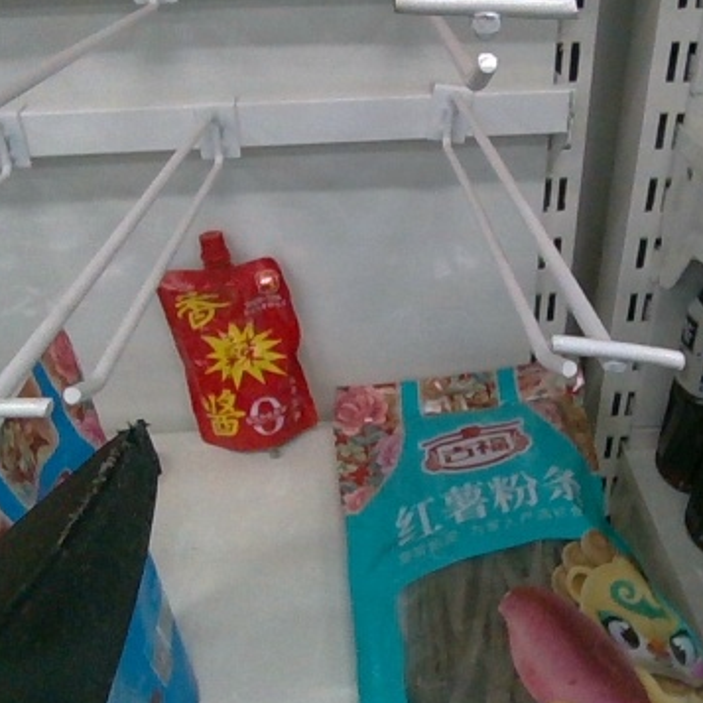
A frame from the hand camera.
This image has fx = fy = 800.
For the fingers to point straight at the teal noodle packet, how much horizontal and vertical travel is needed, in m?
0.047 right and 0.306 down

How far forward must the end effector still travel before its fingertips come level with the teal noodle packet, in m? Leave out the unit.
0.206

